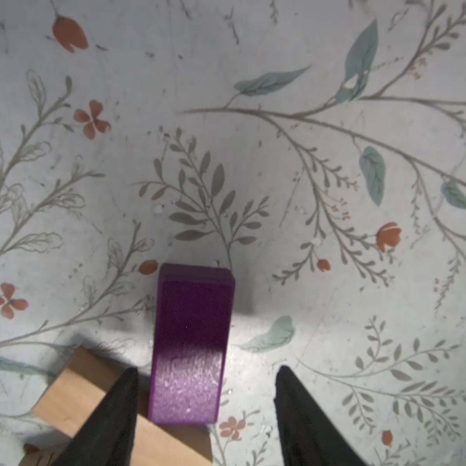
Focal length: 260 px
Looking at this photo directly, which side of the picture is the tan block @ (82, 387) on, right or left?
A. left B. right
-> A.
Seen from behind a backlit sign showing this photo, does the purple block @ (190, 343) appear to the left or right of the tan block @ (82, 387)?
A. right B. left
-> B.
